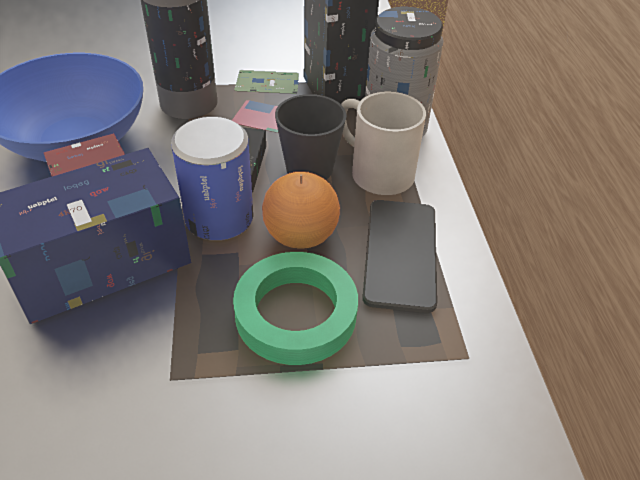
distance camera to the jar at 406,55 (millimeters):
698
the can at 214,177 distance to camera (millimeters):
602
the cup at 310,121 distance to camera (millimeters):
744
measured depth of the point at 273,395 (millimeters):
545
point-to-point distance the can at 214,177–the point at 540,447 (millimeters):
371
